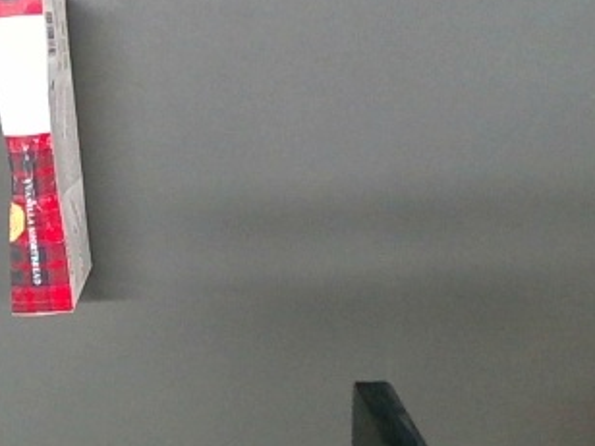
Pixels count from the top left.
What is the distance between the camera and pixel <163, 186>, in inches? Use a full sentence. -> The z-distance from the camera to pixel <163, 186> is 20.9 inches.
Find a red-and-grey carton and give the pixel. It may not be in the frame, in which case answer "absent". -> <35, 149>
Between pixel <95, 39> and pixel <400, 26>, what's the distance, in inches? Tell me briefly. -> Straight-line distance, pixel <95, 39> to pixel <400, 26>: 8.3 inches.
